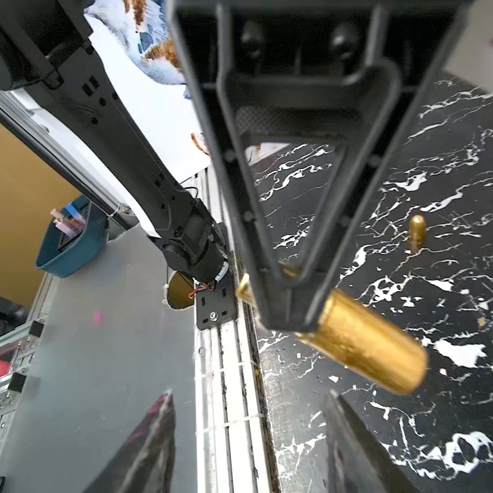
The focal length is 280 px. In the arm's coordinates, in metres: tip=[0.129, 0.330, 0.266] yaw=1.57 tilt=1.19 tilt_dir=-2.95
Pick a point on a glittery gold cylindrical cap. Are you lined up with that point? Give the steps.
Glittery gold cylindrical cap: at (367, 342)
Where the gripper would land if it went straight down: (358, 462)
Error right in the image ≈ 0.042 m
Error up in the image ≈ 0.011 m
Image right, in the arm's axes = (cos(yaw), sin(yaw)) = (cos(1.57), sin(1.57)) = (0.001, 1.000)
Image up, in the arm's axes = (-sin(yaw), cos(yaw)) = (-1.000, 0.001)
Move = error right × image right + error up × image up = 0.042 × (0.001, 1.000) + 0.011 × (-1.000, 0.001) = (-0.011, 0.042) m
New position = tip + move = (0.129, 0.330) + (-0.011, 0.042) = (0.118, 0.372) m
Length of the move = √((-0.011)² + 0.042²) = 0.043 m
Lined up (within 0.02 m)? 0.043 ≥ 0.02, so no
